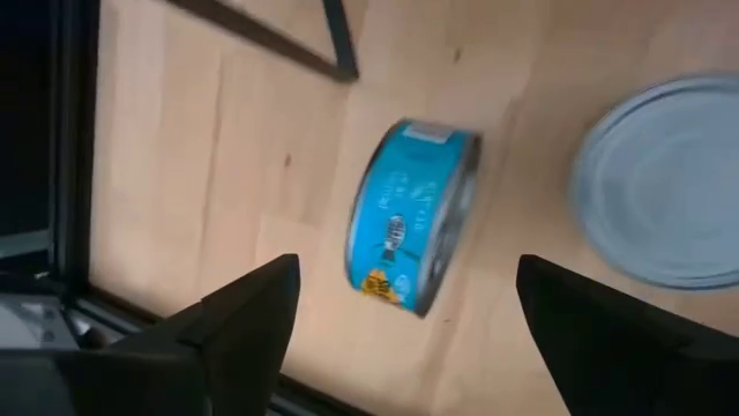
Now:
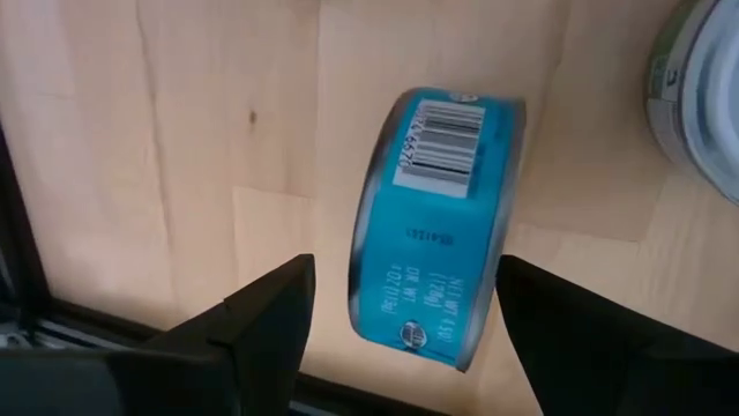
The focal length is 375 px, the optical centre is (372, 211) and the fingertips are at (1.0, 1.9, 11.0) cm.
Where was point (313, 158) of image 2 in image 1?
[327, 198]
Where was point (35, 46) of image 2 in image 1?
[138, 86]
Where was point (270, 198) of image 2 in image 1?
[290, 224]
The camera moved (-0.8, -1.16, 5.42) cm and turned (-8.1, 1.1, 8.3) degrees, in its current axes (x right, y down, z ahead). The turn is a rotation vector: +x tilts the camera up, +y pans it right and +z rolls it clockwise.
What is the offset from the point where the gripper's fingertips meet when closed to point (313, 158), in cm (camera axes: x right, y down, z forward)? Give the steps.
Same point in image 1: (327, 198)
Lens distortion: small
With the camera's turn undone = (327, 198) rotated by (8.1, -1.1, -8.3) degrees = (314, 152)
Parallax in y = 152 - 158 = -6 px, too small to triangulate
Estimated depth ≈ 17.9 cm
Right of the camera = (x - centre x) · depth / focal length = (313 - 372) · 17.9 / 375 = -2.8 cm
Down from the camera = (y - centre y) · depth / focal length = (158 - 211) · 17.9 / 375 = -2.5 cm
Offset = (right, down, depth) - fingertips = (-2.8, -2.5, 17.9) - (1.0, 1.9, 11.0) = (-3.8, -4.4, 6.9) cm
If I closed now, would that point be between the fingertips? no
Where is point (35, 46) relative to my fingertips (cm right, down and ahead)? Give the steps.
Same point in image 1: (138, 86)
Lens distortion: small
With the camera's turn undone = (138, 86) rotated by (8.1, -1.1, -8.3) degrees = (94, 61)
Parallax in x = 94 - 35 = 59 px
Pixels from centre = 94 - 372 = -278 px
Depth = (focal length · move right - pixels from centre · move ahead) / parallax = (375 · (-0.8) - (-278) · 5.42) / 59 = (-300 - (-1506.76)) / 59 = 1206.76 / 59 = 20.5 cm
Right of the camera ≈ -18.7 cm
Down from the camera ≈ -9.1 cm
Offset = (right, down, depth) - fingertips = (-18.7, -9.1, 20.5) - (1.0, 1.9, 11.0) = (-19.7, -11.0, 9.5) cm
If I closed now, would that point be between the fingertips? no
